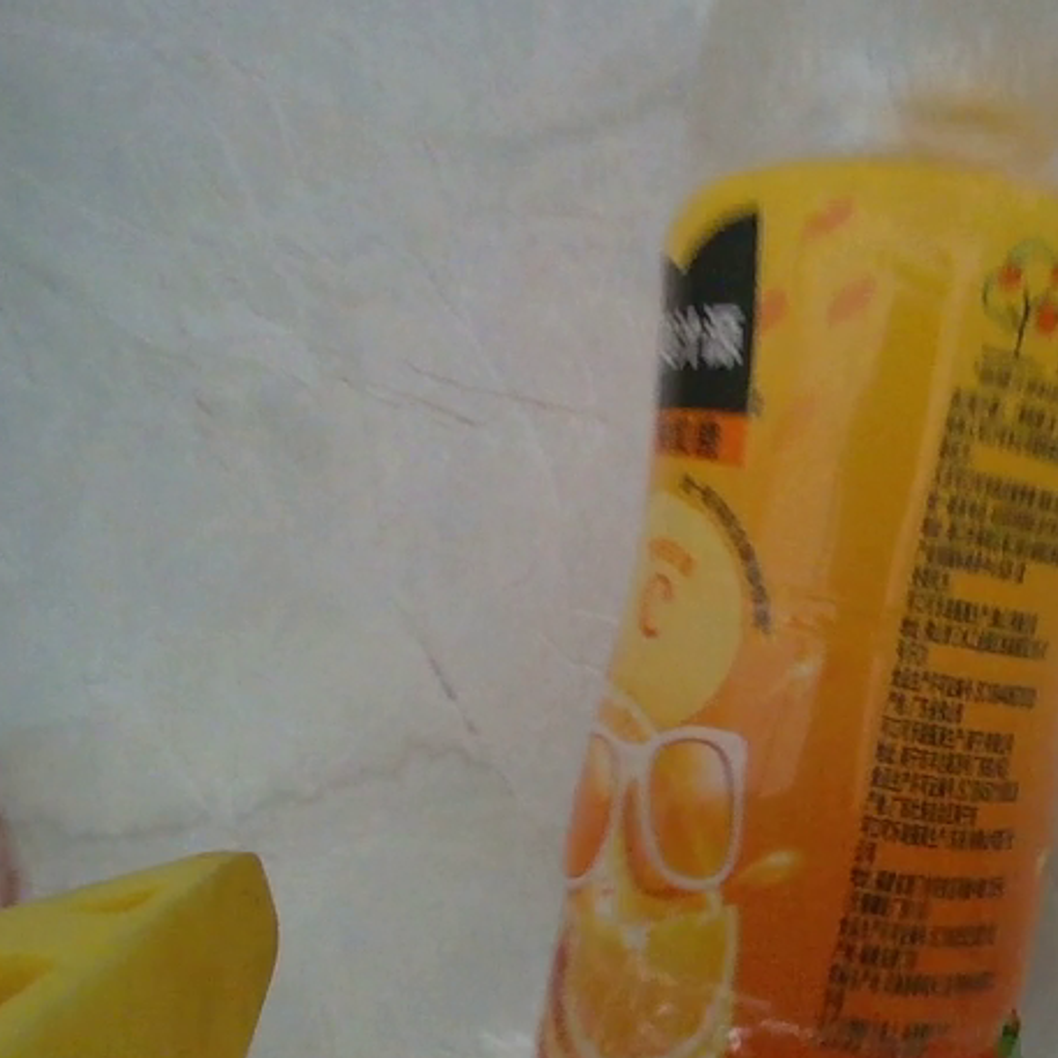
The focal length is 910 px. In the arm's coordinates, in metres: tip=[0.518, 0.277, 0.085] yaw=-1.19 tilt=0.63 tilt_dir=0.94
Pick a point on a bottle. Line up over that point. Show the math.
Bottle: pixel (880, 626)
Where the gripper would land: (684, 892)
Error right in the image ≈ 0.021 m
Error up in the image ≈ 0.027 m
Image right, in the arm's axes = (cos(yaw), sin(yaw)) = (cos(-1.19), sin(-1.19)) = (0.372, -0.928)
Image up, in the arm's axes = (-sin(yaw), cos(yaw)) = (0.928, 0.372)
Move = error right · image right + error up · image up = 0.021 · (0.372, -0.928) + 0.027 · (0.928, 0.372) = (0.033, -0.009) m
New position = tip + move = (0.518, 0.277) + (0.033, -0.009) = (0.551, 0.268) m
Distance to move = √(0.033² + (-0.009)²) = 0.034 m
Lined up to begin with (within 0.02 m)? 0.034 ≥ 0.02, so no
